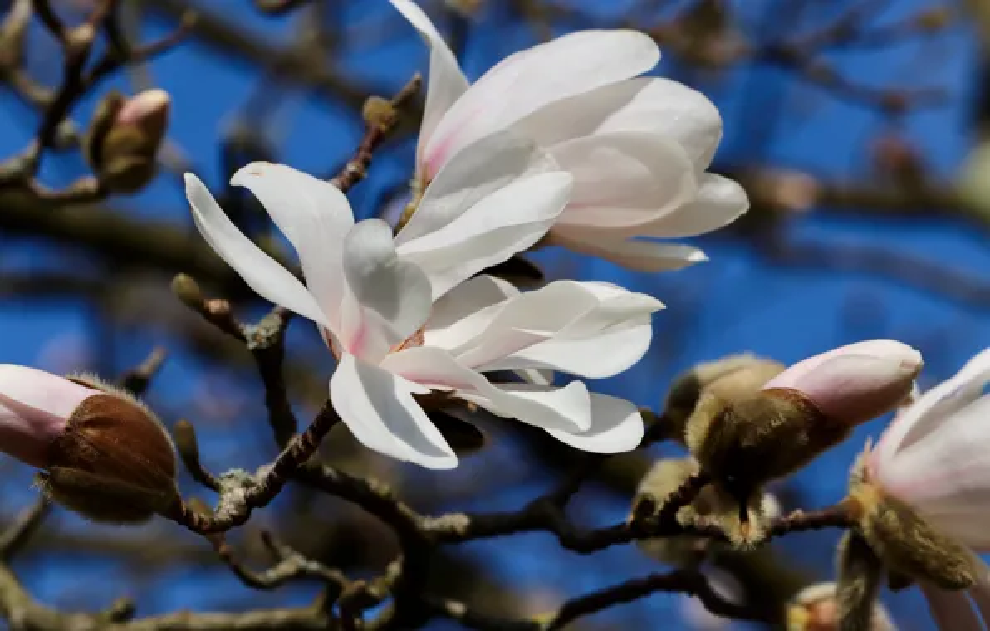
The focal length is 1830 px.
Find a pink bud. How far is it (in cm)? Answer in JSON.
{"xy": [854, 379], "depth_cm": 31.2}
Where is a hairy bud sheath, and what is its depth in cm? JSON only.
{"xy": [798, 414], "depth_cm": 31.1}
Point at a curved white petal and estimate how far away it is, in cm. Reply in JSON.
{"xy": [539, 85], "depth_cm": 33.2}
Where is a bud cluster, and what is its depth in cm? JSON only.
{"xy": [127, 138], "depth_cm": 42.2}
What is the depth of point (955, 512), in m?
0.328
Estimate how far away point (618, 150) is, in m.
0.334
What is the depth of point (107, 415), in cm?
30.5
